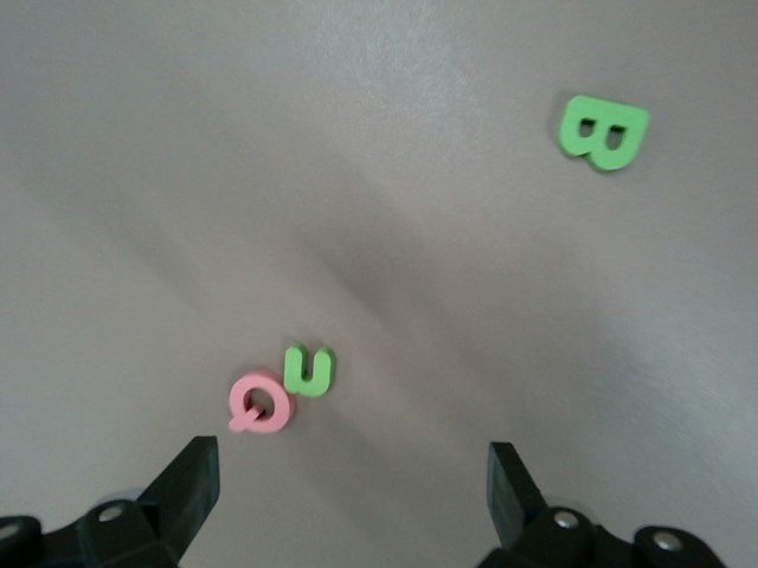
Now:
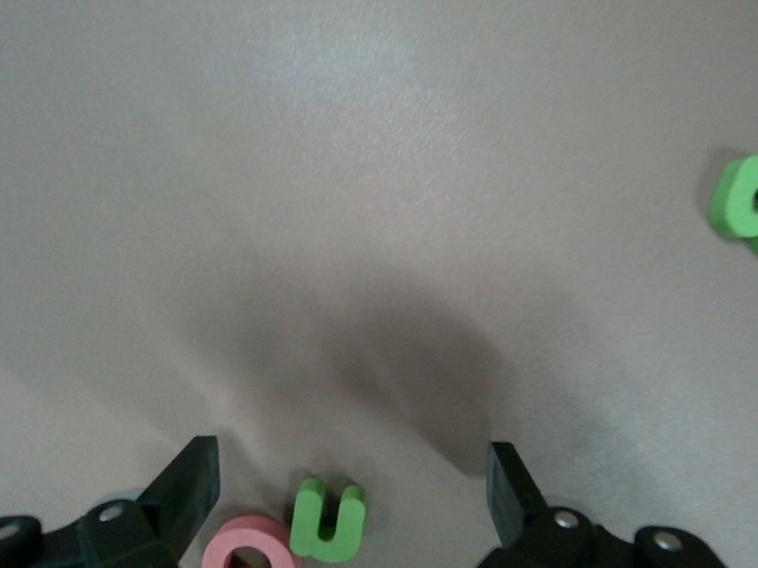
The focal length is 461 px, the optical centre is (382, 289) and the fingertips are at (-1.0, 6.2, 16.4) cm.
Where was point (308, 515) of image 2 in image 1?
[294, 365]
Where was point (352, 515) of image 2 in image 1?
[323, 365]
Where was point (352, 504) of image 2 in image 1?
[322, 356]
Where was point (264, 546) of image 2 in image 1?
[268, 387]
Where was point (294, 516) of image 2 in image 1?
[285, 366]
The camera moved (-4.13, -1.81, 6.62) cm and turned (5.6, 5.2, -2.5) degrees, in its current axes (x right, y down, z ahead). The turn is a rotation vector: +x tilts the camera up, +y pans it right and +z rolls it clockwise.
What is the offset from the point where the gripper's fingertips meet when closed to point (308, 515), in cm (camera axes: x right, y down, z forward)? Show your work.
Match in image 1: (294, 365)
Lens distortion: small
Corrected for the turn = (294, 365) rotated by (-5.6, -5.2, 2.5) degrees = (243, 409)
Parallax in y = 409 - 515 = -106 px
Pixels from centre = 409 - 289 = 120 px
Depth = (focal length * move down - pixels from centre * move ahead) / parallax = (461 * (-1.81) - 120 * 6.62) / (-106) = (-834.41 - 794.4) / (-106) = -1628.81 / (-106) = 15.4 cm
Right of the camera = (x - centre x) * depth / focal length = (308 - 382) * 15.4 / 461 = -2.5 cm
Down from the camera = (y - centre y) * depth / focal length = (515 - 289) * 15.4 / 461 = 7.5 cm
Offset = (right, down, depth) - fingertips = (-2.5, 7.5, 15.4) - (-1.0, 6.2, 16.4) = (-1.5, 1.3, -1.0) cm
If I closed now, would that point be between the fingertips? maybe
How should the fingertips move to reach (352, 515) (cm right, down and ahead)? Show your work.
Match in image 1: (323, 365)
Lens distortion: small
Corrected for the turn = (323, 365) rotated by (-5.6, -5.2, 2.5) degrees = (274, 410)
Parallax in y = 410 - 515 = -105 px
Pixels from centre = 410 - 289 = 121 px
Depth = (focal length * move down - pixels from centre * move ahead) / parallax = (461 * (-1.81) - 121 * 6.62) / (-105) = (-834.41 - 801.02) / (-105) = -1635.43 / (-105) = 15.6 cm
Right of the camera = (x - centre x) * depth / focal length = (352 - 382) * 15.6 / 461 = -1.0 cm
Down from the camera = (y - centre y) * depth / focal length = (515 - 289) * 15.6 / 461 = 7.6 cm
Offset = (right, down, depth) - fingertips = (-1.0, 7.6, 15.6) - (-1.0, 6.2, 16.4) = (0.0, 1.4, -0.8) cm
If I closed now, would that point be between the fingertips? maybe
